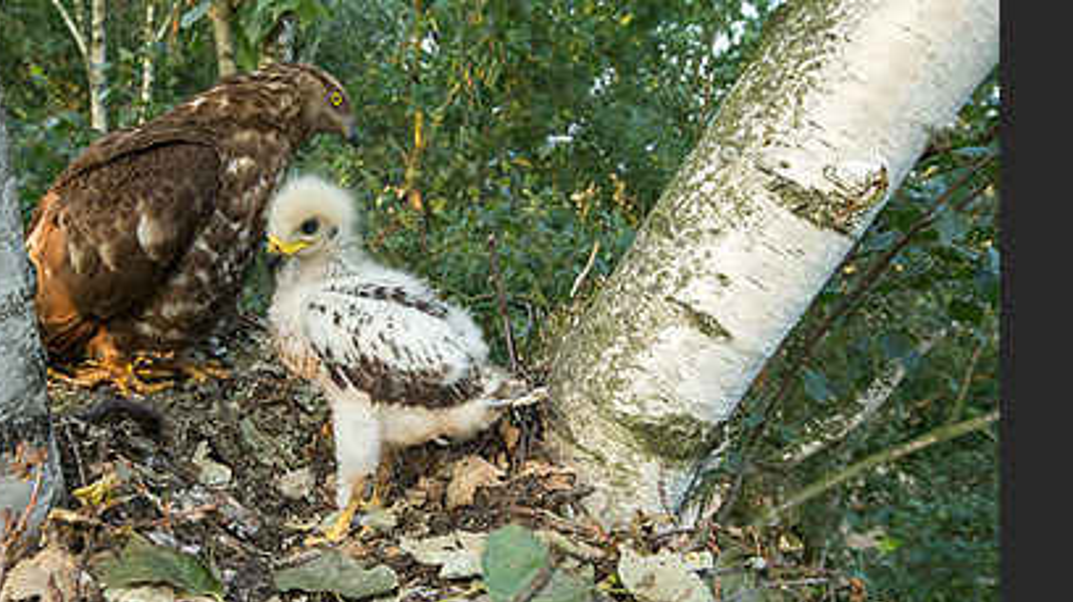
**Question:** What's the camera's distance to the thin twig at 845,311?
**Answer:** 111.7 cm.

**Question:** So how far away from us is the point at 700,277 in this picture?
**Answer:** 95.1 cm.

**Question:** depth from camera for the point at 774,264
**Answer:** 92.6 cm.

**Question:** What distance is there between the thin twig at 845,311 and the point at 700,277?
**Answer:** 27.0 cm.

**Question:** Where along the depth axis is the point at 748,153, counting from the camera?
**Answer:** 93.4 cm.

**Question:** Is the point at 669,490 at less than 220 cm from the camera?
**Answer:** Yes.

